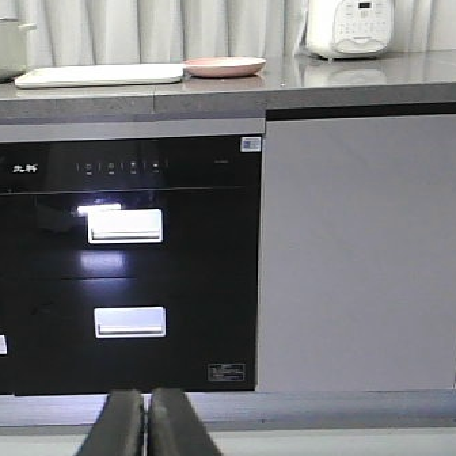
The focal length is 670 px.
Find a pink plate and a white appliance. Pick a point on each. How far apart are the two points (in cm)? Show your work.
Pink plate: at (206, 68), depth ~ 149.9 cm
White appliance: at (352, 8), depth ~ 166.0 cm
Difference in the image plane ~ 41.6 cm
Depth difference = 166.0 - 149.9 = 16.1 cm
Straight-line distance = sqrt(difference in the image plane**2 + depth difference**2) = sqrt(41.6**2 + 16.1**2) = 44.6 cm
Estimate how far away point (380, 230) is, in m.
1.454
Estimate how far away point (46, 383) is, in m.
1.634
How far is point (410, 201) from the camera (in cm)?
142.7
